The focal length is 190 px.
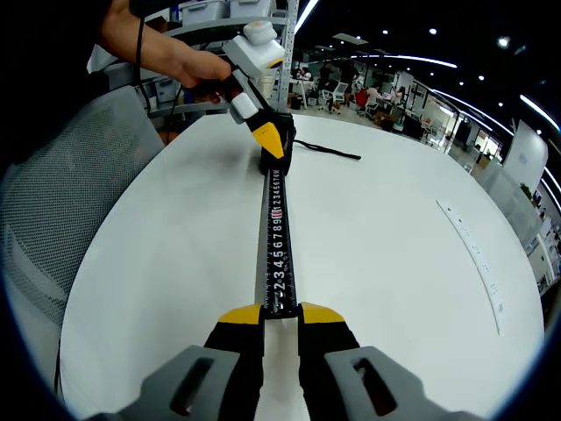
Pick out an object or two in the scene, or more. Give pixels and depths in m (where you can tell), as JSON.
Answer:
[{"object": "power strip", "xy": [473, 254]}, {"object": "thin black cord", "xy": [351, 156]}, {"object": "blade", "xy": [277, 236], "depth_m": 0.172}, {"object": "white table", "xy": [386, 254], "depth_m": 0.185}, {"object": "grey mesh chair", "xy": [53, 220]}, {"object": "black tape measure", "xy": [283, 157], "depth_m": 0.243}]

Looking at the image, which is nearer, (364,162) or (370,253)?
(370,253)

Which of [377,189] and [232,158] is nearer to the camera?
[377,189]

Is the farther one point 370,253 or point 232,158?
point 232,158

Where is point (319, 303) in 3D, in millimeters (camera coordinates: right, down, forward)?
(31, 74, 144)

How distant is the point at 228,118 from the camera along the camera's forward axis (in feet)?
1.611

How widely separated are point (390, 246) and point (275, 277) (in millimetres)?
148

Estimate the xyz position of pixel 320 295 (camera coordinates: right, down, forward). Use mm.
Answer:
(32, 68, 150)

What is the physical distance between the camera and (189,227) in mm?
189

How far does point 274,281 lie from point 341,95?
476.2cm

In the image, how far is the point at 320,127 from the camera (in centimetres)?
48.5

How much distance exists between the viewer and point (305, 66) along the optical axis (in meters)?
3.887

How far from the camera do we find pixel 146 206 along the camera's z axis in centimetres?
20.5

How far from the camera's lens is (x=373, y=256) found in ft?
0.600

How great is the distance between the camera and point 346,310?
14.0 centimetres

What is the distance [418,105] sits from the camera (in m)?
3.543

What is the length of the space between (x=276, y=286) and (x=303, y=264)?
4.9 cm

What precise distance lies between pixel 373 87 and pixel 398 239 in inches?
239.44
